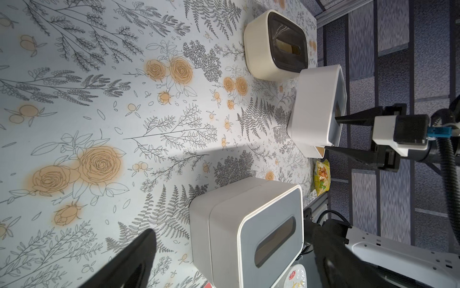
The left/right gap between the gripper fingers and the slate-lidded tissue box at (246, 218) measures 1.8 cm right.
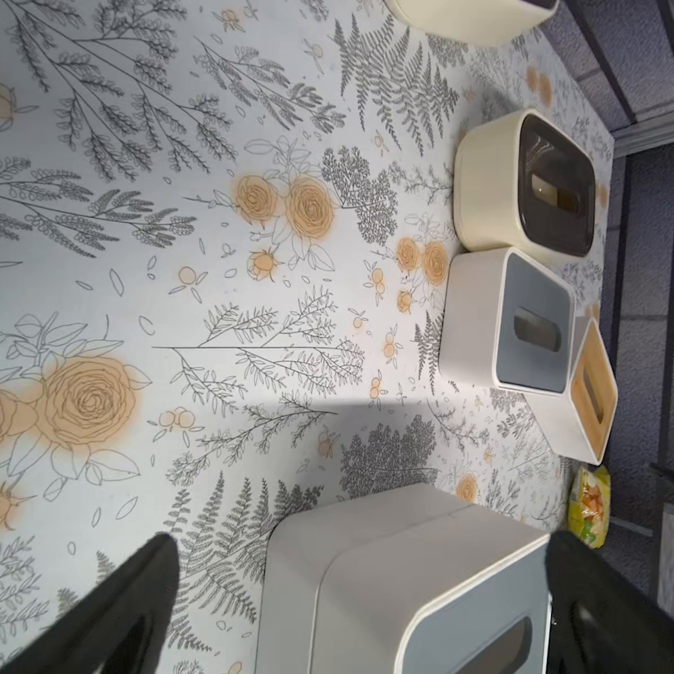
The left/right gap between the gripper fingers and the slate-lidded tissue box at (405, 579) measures 2.6 cm right.
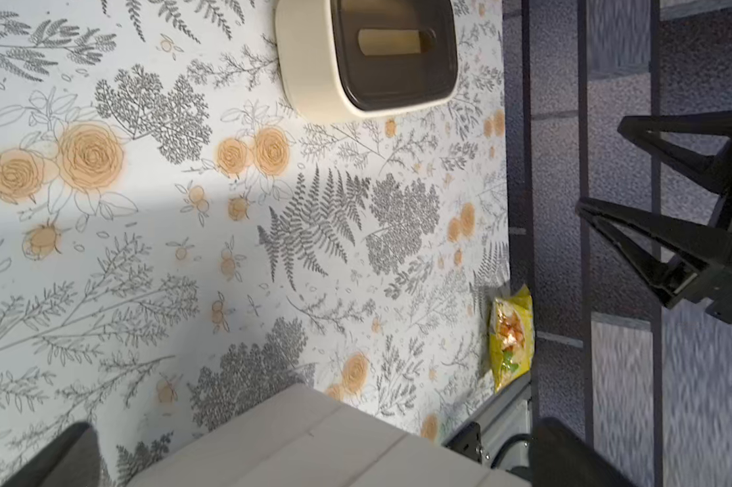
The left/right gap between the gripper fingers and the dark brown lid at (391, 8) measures 7.4 cm right.
